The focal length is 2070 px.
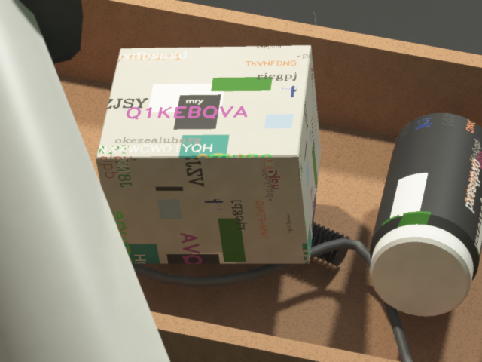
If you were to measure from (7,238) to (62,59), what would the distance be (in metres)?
0.116

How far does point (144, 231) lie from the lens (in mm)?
1181

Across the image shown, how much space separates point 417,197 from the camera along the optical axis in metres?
1.174

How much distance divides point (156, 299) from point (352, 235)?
13.0cm

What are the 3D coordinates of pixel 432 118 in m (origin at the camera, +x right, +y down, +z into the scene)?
(0.115, -0.038, 1.236)

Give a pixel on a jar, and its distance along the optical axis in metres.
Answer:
(430, 216), 1.160 metres

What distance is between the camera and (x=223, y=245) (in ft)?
3.878

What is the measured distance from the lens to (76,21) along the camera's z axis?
2.220 feet

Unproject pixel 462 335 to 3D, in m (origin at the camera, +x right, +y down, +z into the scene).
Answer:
(0.129, 0.090, 1.209)

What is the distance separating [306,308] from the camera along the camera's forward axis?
4.002ft

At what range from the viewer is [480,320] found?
1.218 m

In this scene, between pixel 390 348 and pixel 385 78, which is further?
pixel 385 78

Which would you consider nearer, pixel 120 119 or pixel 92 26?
pixel 120 119

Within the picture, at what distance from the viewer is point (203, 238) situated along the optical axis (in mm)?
1180

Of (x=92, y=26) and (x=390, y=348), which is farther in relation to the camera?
(x=92, y=26)

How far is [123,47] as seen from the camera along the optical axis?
1.320 m

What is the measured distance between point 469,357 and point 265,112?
0.615 feet

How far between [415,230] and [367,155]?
162 mm
